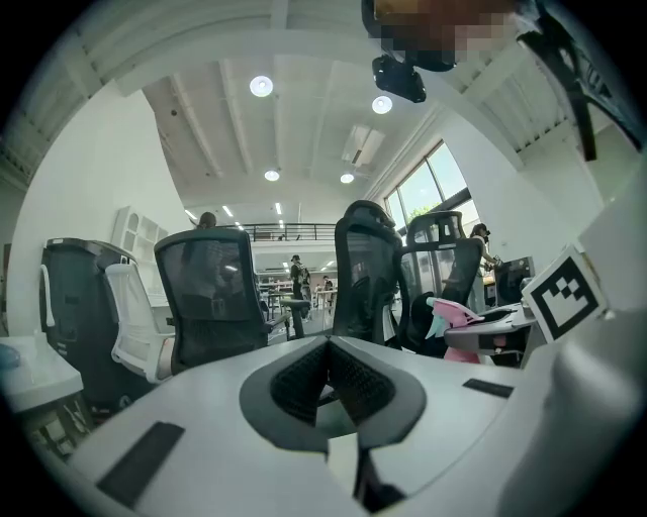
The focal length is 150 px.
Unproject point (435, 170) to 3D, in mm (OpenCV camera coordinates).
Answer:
(2999, -2458, 3294)

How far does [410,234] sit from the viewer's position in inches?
29.10

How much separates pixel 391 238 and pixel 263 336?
73.6 cm

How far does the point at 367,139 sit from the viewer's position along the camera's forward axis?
3571 mm

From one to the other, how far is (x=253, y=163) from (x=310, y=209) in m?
2.77

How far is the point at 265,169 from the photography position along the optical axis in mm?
4966

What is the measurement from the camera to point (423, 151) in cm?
318.4

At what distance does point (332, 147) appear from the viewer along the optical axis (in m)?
4.29

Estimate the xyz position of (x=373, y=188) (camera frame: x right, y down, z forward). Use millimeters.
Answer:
(1740, -2596, 5109)

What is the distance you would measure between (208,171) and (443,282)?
7133 mm

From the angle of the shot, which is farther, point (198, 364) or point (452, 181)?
point (452, 181)

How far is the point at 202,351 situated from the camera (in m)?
0.49

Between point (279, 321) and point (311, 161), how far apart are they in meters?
5.62

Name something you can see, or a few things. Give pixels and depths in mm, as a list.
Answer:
- spray bottle (450, 313): 186 mm

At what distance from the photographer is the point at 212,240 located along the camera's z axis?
43.5 cm

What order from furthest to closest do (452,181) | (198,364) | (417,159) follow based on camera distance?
(417,159) > (452,181) > (198,364)

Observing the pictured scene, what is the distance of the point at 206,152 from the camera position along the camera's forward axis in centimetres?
364.7

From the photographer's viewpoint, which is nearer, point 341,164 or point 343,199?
point 341,164
